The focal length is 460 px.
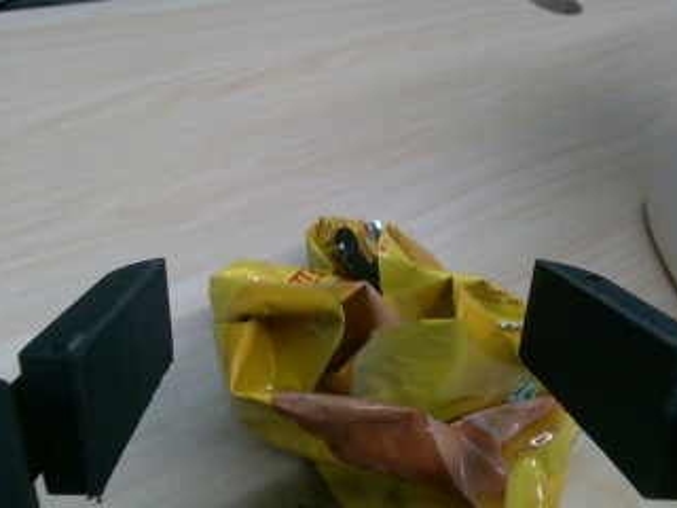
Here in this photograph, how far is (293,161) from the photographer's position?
0.221 metres

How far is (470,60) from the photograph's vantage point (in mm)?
311

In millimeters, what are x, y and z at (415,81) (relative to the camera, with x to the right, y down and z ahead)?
(47, -106, 284)

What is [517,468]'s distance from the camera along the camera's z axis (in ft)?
0.351

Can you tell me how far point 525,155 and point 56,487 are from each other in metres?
0.256

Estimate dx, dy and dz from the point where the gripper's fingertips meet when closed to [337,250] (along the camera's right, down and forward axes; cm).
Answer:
(-0.3, -0.7, 3.1)

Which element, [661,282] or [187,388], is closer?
[187,388]

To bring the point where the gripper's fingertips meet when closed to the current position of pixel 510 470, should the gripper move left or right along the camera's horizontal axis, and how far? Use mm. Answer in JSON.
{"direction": "right", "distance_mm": 36}

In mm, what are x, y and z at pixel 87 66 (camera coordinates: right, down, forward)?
(-136, -102, 238)

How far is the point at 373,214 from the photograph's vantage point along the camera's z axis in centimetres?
20.9

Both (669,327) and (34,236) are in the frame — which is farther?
(34,236)

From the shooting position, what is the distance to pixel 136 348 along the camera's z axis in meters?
0.079

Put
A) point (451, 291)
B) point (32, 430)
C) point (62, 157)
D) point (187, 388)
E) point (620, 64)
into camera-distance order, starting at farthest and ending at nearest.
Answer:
point (620, 64) → point (62, 157) → point (187, 388) → point (451, 291) → point (32, 430)

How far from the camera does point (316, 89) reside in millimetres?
261

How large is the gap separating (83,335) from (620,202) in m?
0.261

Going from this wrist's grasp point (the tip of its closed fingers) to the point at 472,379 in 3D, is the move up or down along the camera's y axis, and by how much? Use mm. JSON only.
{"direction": "down", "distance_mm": 21}

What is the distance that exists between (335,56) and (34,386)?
27.0 centimetres

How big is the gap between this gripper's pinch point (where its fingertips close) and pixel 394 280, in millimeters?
16

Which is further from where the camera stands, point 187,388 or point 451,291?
point 187,388

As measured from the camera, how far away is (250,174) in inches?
8.27

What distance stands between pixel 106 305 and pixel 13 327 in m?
0.104

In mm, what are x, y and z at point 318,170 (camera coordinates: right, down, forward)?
(-10, -40, 220)

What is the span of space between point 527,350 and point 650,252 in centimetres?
16.9

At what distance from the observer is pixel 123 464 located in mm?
129

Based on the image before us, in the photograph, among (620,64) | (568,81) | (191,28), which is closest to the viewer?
(191,28)

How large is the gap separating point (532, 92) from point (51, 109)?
0.915ft

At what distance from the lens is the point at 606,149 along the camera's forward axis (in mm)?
274
